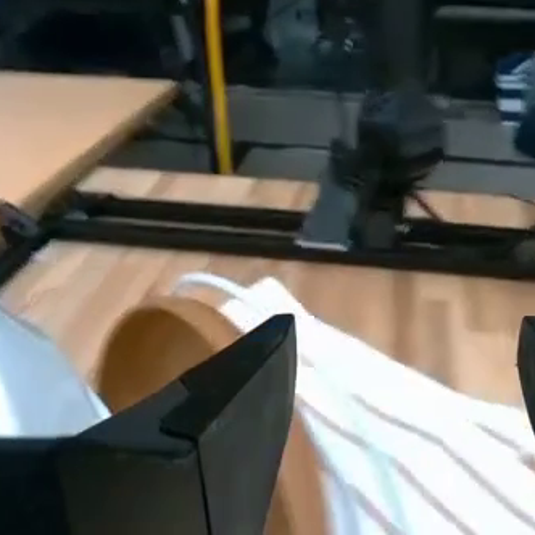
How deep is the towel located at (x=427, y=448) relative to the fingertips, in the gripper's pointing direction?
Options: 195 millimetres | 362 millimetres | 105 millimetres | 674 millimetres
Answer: 195 millimetres
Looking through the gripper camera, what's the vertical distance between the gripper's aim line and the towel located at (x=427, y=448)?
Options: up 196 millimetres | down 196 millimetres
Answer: down 196 millimetres
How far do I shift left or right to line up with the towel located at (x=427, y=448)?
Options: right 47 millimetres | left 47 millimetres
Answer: right 47 millimetres
